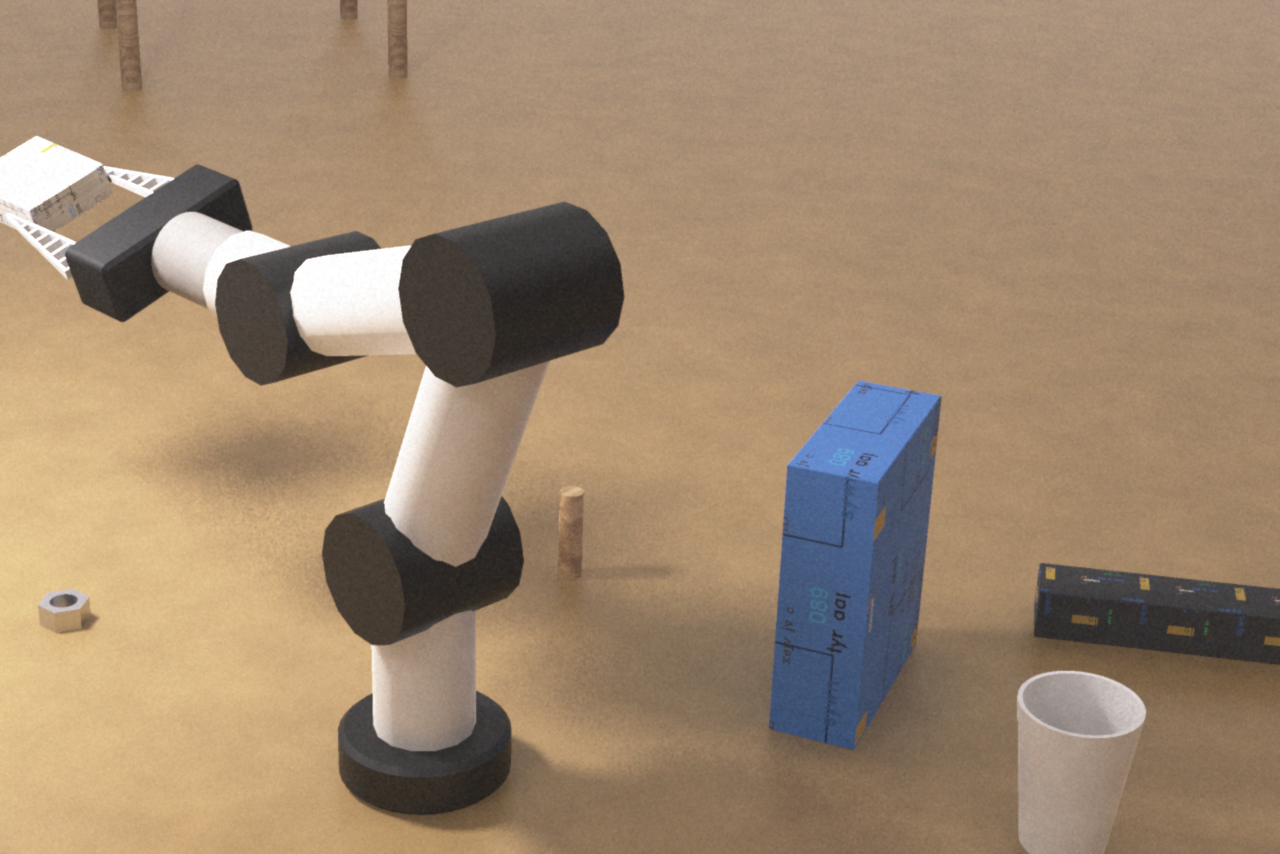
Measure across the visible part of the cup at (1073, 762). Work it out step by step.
Physical size: about 6.8 cm
Endpoints: (1018, 762), (1131, 762)
Apparent size = 1131 - 1018 = 113 px
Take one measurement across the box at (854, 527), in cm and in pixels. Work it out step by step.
Physical size: about 25.4 cm
Endpoints: (832, 744), (869, 383)
Apparent size = sqrt((869 - 832)^2 + (744 - 383)^2) = 363 px
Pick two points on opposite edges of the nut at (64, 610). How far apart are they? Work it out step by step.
Physical size: about 3.6 cm
Endpoints: (39, 614), (89, 607)
Apparent size = sqrt((89 - 39)^2 + (614 - 607)^2) = 50 px
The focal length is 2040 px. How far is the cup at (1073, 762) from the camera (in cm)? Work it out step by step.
Distance = focal length * physical size / apparent size = 2040 * 6.8 / 113 = 122.8 cm
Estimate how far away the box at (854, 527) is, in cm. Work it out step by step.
Distance = focal length * physical size / apparent size = 2040 * 25.4 / 363 = 142.7 cm
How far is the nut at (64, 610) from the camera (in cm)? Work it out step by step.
Distance = focal length * physical size / apparent size = 2040 * 3.6 / 50 = 146.9 cm
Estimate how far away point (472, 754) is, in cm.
130.7
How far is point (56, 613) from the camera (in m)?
1.491
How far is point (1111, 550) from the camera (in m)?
1.676
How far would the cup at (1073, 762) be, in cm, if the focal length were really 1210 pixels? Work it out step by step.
Distance = focal length * physical size / apparent size = 1210 * 6.8 / 113 = 72.8 cm
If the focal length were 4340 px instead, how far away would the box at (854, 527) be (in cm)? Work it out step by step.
Distance = focal length * physical size / apparent size = 4340 * 25.4 / 363 = 303.7 cm
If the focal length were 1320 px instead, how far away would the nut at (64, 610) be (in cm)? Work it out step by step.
Distance = focal length * physical size / apparent size = 1320 * 3.6 / 50 = 95.0 cm
